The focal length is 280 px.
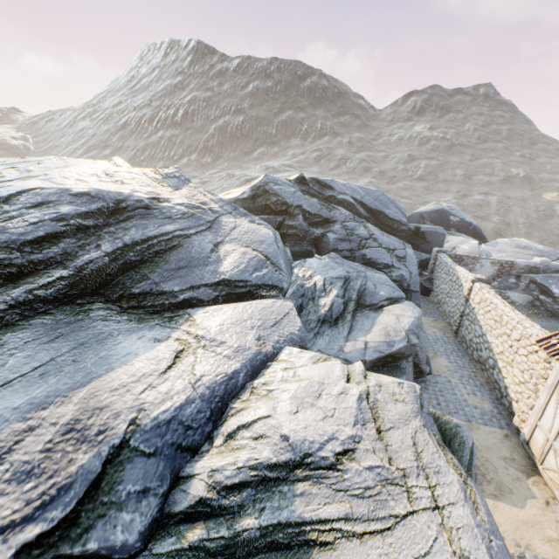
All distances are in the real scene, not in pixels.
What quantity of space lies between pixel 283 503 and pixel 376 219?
19583 millimetres

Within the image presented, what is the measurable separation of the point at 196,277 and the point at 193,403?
4.74 meters

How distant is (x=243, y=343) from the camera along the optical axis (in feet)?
23.0

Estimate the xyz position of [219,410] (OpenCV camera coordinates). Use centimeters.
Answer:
(-118, 259, 551)

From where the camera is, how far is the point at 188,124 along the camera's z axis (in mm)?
79000

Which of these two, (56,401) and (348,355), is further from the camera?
(348,355)

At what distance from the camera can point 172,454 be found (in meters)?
4.75

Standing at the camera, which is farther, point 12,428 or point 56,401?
point 56,401

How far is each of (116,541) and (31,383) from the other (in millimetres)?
3480

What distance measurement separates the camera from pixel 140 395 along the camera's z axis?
17.4 ft

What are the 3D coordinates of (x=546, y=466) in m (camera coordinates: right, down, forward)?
(7.14, 5.01, 7.48)

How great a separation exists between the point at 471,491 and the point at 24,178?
14780 millimetres

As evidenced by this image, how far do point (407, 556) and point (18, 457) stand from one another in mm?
5546

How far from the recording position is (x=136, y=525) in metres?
3.82

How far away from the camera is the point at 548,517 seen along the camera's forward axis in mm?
6602

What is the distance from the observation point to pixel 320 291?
1195cm

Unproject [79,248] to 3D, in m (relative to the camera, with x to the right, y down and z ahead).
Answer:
(-5.98, -0.92, 8.34)

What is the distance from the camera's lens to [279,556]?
375cm

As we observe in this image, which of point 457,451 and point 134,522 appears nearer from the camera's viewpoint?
point 134,522

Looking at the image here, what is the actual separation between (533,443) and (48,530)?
1130 cm

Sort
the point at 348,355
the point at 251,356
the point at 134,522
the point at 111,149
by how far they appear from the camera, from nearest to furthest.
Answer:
the point at 134,522 → the point at 251,356 → the point at 348,355 → the point at 111,149

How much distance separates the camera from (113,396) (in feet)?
17.0

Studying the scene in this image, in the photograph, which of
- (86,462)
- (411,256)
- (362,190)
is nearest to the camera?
(86,462)
